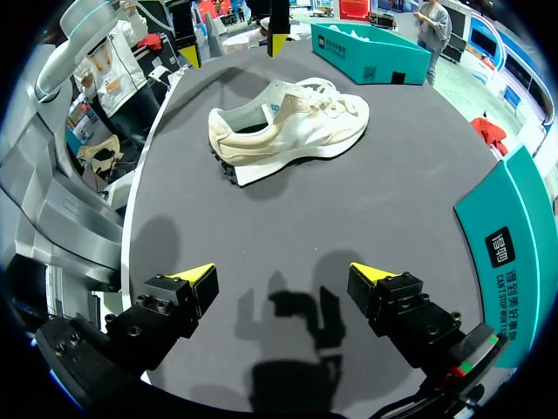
Q: what depth is the surface at (273, 133) at
A: approximately 23.1 centimeters
Q: I'd like the distance from the camera to the surface at (211, 345).
A: approximately 18.7 centimeters
Q: Which is farther from the spot the photo was taken from, the surface at (428, 138) or the surface at (277, 120)?
A: the surface at (428, 138)
Q: Tell me how far it is between the surface at (277, 120) and the surface at (144, 236).
A: approximately 31.9 centimeters
